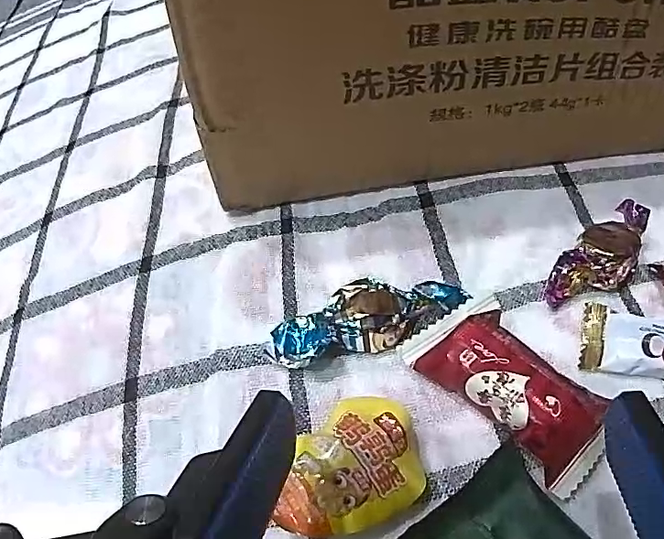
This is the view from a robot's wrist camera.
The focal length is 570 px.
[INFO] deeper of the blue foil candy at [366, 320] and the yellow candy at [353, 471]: the blue foil candy
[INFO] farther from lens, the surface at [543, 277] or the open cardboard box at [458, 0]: the surface at [543, 277]
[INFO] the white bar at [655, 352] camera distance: 158 mm
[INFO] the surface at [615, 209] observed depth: 211 mm
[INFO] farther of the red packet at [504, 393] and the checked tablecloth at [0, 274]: the checked tablecloth
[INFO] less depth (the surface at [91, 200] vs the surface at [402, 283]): the surface at [402, 283]
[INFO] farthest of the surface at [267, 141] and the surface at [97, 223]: the surface at [97, 223]
